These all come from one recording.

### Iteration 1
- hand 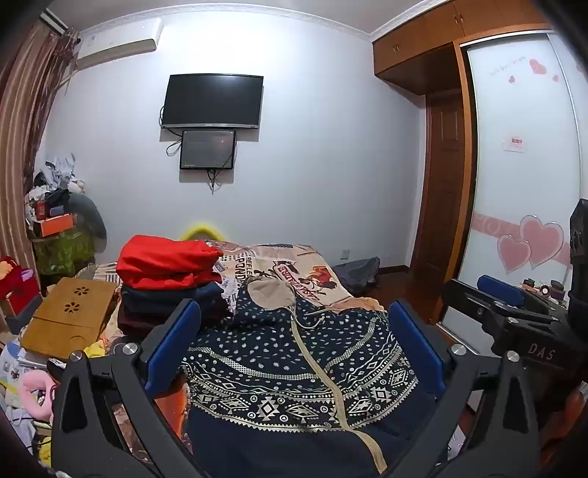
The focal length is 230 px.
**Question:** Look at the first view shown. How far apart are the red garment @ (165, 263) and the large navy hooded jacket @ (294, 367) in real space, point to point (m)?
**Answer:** 0.34 m


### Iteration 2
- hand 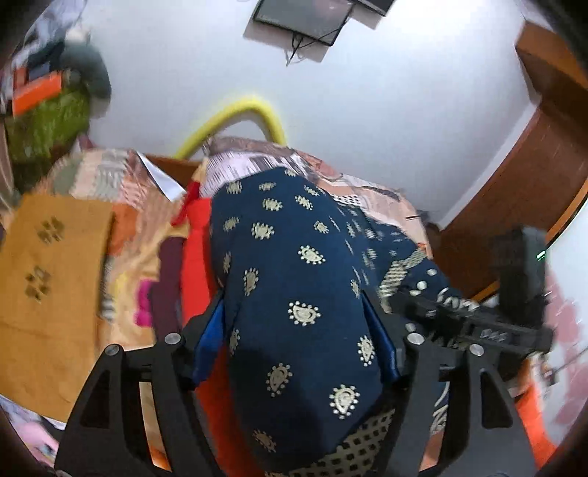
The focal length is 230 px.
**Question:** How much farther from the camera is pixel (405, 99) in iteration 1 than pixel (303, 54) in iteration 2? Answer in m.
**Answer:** 1.05 m

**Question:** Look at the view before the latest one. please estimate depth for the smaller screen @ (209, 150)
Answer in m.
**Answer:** 1.43 m

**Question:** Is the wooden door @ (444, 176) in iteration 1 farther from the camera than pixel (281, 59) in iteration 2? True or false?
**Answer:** true

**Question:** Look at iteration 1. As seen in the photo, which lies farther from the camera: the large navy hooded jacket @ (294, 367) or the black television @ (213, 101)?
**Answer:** the black television

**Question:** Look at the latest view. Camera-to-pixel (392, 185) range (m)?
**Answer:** 1.62 m

